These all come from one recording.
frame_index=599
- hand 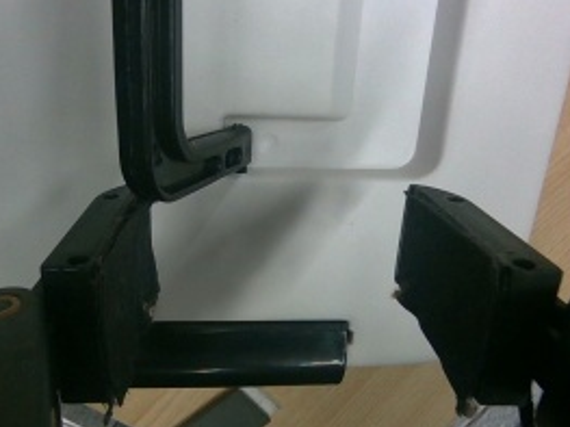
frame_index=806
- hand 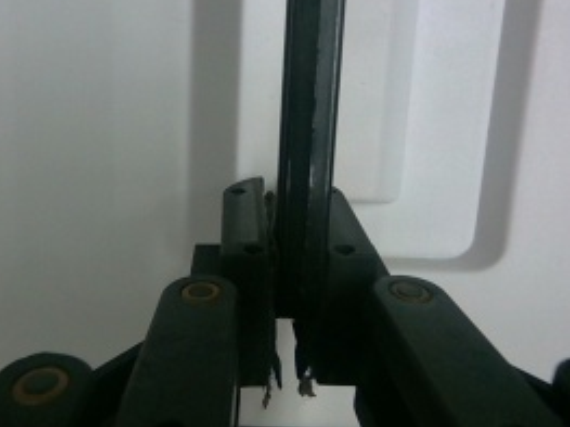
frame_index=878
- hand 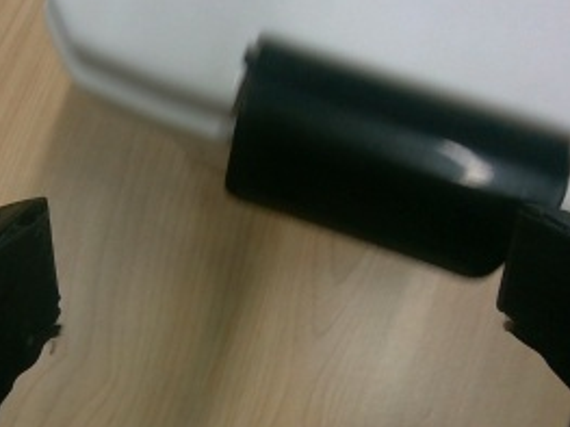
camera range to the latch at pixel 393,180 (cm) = 10.3
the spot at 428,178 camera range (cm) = 10.2
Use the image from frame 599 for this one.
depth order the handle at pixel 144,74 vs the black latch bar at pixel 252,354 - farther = black latch bar
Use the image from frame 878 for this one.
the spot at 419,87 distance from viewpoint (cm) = 10.4
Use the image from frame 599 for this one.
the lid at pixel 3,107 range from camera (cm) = 11.0
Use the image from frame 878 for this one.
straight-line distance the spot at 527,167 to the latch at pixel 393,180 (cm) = 2.7
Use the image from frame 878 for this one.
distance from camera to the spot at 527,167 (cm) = 10.2
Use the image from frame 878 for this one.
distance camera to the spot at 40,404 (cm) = 23.2
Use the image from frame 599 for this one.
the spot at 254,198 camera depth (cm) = 13.1
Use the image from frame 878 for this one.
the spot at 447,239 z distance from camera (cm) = 10.8
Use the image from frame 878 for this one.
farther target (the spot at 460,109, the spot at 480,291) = spot at 480,291
